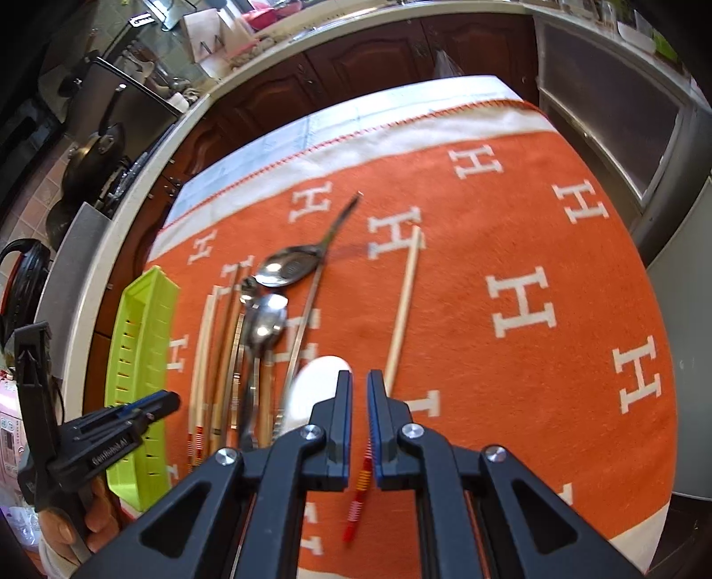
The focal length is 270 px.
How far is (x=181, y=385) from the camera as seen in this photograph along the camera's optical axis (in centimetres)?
24.5

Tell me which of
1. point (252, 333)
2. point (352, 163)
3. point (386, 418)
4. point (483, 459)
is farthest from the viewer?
point (352, 163)

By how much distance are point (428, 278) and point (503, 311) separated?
0.195 feet

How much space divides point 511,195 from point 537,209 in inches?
1.03

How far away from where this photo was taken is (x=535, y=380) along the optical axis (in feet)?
0.456

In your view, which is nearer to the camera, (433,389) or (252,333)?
(433,389)

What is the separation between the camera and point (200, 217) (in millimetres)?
366

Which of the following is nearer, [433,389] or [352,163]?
[433,389]

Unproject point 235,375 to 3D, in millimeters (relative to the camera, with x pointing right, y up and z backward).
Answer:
(-107, -60, -217)

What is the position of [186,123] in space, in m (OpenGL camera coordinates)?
(-0.486, 0.525, -0.529)

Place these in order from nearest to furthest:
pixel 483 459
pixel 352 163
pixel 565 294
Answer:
pixel 483 459, pixel 565 294, pixel 352 163

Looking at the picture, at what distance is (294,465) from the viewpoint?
6.4 centimetres

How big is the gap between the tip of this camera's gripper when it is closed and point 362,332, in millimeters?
68

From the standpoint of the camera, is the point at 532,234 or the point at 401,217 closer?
the point at 532,234

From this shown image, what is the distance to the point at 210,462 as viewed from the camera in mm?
60

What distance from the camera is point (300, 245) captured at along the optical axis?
0.822ft

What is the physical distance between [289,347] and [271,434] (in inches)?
2.79

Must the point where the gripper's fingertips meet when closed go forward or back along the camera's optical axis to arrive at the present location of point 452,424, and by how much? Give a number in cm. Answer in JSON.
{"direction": "forward", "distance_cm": 1.9}

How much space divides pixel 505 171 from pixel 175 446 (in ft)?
1.422

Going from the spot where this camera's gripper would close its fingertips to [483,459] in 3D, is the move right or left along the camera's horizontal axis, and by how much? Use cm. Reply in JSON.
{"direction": "right", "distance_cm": 3.5}

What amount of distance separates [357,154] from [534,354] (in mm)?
268

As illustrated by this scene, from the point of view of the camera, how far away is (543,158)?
192 millimetres

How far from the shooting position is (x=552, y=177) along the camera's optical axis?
0.181m

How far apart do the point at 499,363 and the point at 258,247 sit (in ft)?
0.820

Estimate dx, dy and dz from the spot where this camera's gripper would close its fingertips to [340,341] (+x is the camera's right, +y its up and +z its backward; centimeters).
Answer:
(-1.3, 1.1, -6.8)

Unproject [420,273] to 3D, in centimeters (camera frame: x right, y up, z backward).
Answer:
(4.7, 2.4, -19.5)

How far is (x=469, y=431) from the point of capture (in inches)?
5.63
